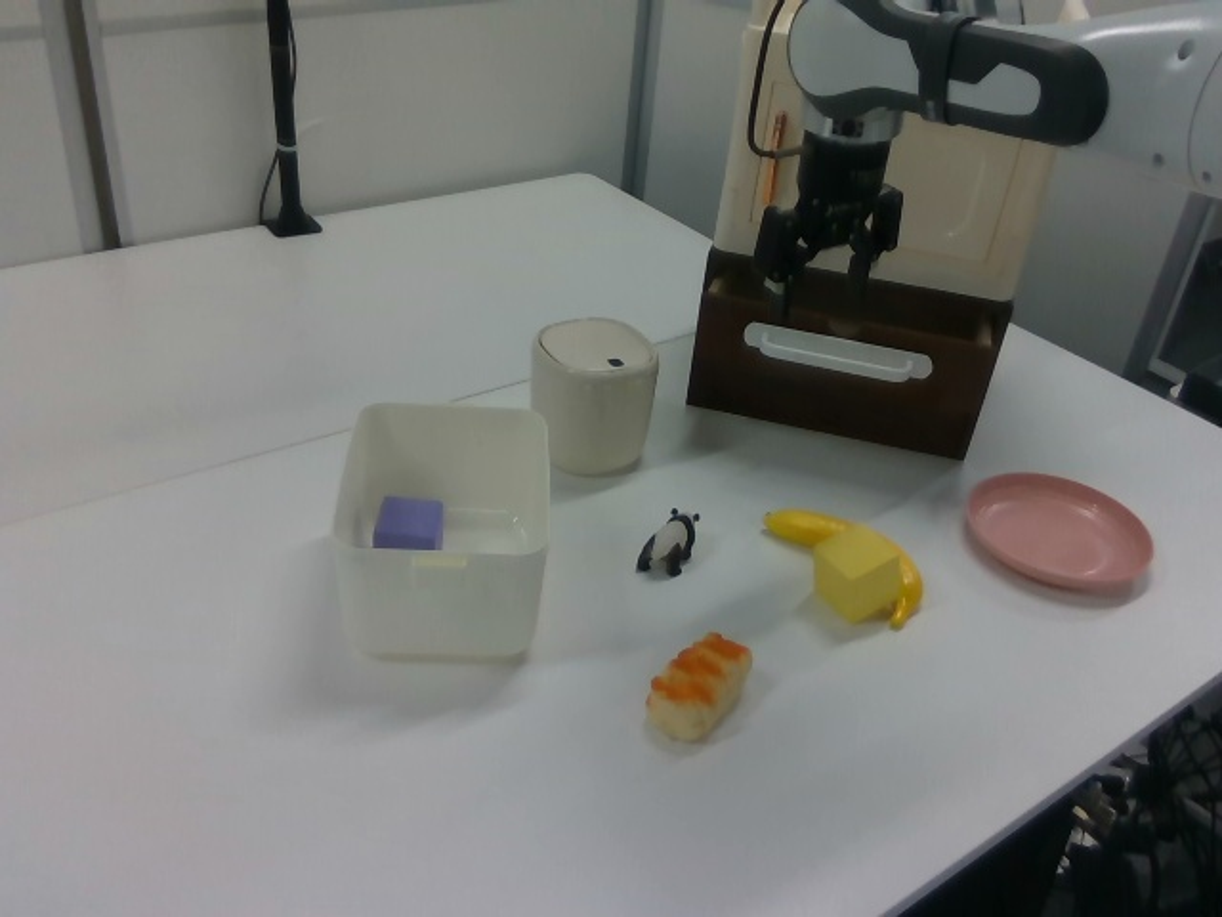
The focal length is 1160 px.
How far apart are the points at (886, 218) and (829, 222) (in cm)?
7.8
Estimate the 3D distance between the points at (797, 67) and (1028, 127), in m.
0.189
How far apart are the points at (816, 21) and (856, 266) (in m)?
0.328
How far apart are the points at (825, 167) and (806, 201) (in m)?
0.037
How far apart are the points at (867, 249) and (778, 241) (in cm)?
11.2
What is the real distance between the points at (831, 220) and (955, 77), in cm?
28.5
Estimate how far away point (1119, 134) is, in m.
0.693
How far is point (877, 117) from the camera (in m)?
0.951
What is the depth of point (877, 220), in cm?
108.5
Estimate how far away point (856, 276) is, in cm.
110.6
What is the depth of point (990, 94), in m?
0.728
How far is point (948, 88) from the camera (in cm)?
75.1
